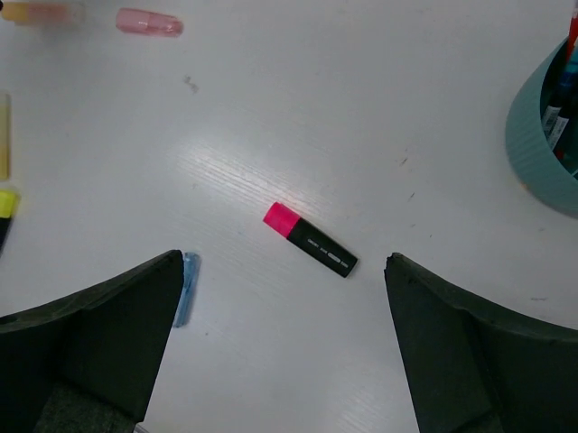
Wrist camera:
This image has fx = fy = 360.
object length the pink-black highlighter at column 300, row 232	104 millimeters
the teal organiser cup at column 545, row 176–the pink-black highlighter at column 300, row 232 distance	215 millimeters
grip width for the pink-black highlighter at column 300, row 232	26 millimeters
